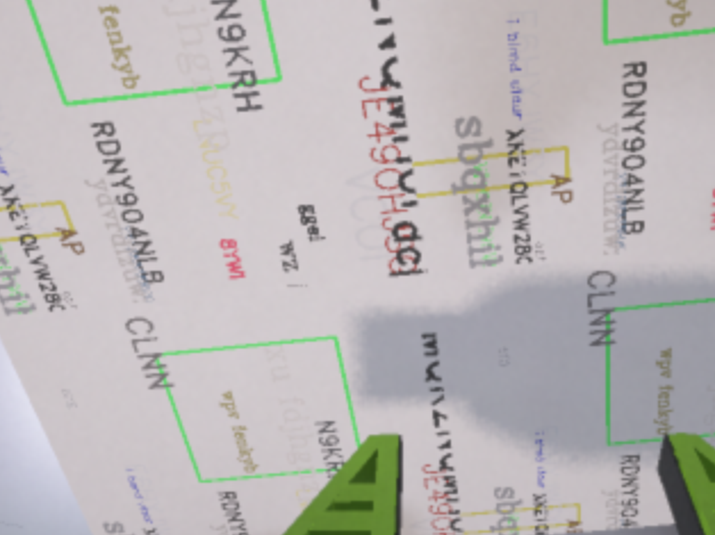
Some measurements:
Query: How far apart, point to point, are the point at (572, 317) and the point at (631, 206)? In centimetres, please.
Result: 3.0 centimeters
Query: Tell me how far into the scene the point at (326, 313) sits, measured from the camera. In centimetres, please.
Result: 16.9 centimeters
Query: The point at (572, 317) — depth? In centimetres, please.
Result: 16.5 centimeters
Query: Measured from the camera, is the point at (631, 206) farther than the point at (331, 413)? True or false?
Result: False
